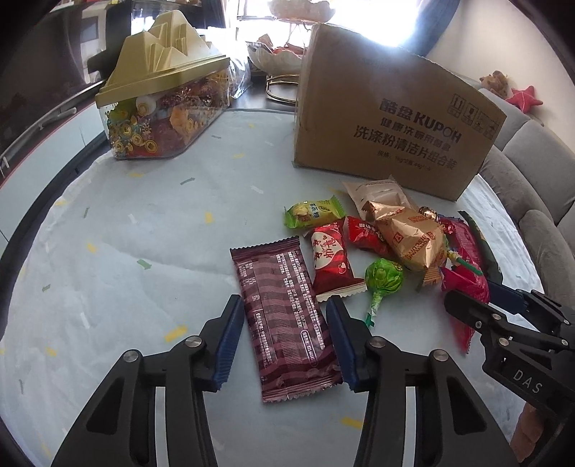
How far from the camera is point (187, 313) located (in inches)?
4.62

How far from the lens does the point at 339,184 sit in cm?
21.1

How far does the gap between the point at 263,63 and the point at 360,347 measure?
0.483m

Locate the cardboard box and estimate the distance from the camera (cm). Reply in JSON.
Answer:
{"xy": [388, 133], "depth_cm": 17.6}

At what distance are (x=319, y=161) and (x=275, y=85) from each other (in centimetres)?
41.8

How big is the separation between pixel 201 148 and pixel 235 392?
0.799 ft

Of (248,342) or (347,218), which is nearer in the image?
(248,342)

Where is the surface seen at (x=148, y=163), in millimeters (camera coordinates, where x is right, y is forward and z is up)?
(-156, 205, 92)

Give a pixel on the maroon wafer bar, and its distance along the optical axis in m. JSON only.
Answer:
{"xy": [284, 316], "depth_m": 0.115}

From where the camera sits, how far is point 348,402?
9.5 centimetres

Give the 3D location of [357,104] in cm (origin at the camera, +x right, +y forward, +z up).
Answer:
(6.4, 15.8, 12.2)

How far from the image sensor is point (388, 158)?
200mm

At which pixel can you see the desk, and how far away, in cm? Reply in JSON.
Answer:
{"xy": [143, 251], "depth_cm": 13.8}

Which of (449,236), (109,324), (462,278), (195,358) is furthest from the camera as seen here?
(449,236)

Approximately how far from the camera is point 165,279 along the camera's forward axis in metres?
0.129

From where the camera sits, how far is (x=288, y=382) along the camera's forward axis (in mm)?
96

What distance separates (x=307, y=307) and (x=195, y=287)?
0.228ft

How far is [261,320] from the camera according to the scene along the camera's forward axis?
115 millimetres

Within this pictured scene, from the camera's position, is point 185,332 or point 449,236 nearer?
point 185,332

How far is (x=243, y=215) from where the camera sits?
17.0cm
